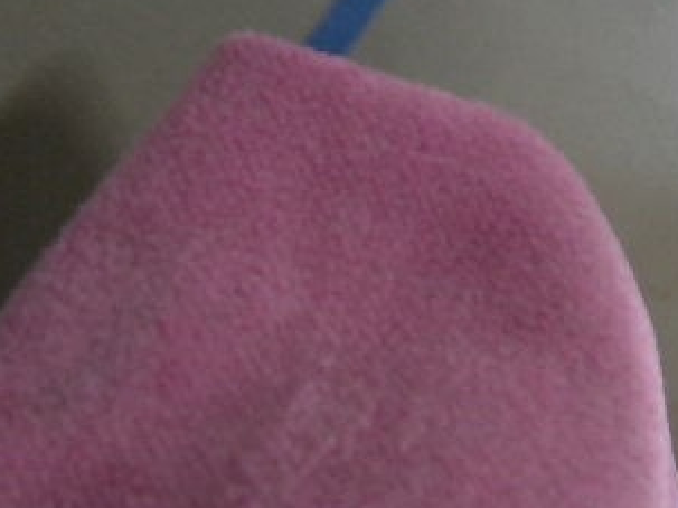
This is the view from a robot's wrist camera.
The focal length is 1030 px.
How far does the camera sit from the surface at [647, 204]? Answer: 304 millimetres
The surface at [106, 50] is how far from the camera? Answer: 178 millimetres
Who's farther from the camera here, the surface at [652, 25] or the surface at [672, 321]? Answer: The surface at [672, 321]
